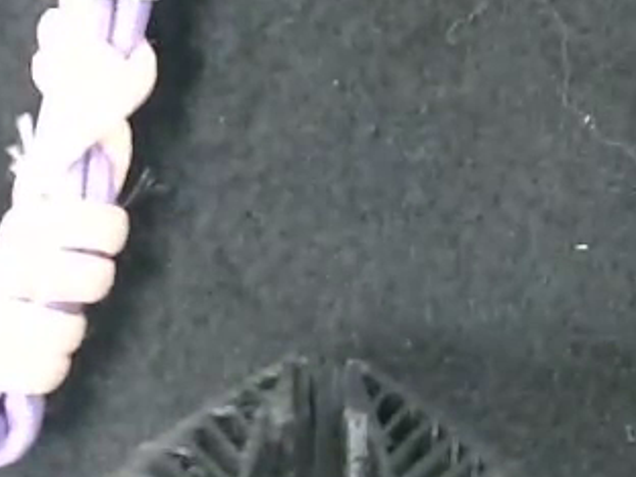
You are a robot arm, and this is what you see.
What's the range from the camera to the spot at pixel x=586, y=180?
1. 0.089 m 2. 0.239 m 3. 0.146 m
3
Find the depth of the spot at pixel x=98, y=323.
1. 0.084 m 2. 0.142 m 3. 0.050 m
2
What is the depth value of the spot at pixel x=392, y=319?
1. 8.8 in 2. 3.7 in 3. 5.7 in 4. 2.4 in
3
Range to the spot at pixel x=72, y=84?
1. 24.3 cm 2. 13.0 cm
2
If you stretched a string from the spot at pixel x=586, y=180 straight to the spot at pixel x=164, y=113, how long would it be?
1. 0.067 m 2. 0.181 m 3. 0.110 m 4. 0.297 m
1
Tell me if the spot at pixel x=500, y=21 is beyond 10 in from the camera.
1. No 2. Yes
1
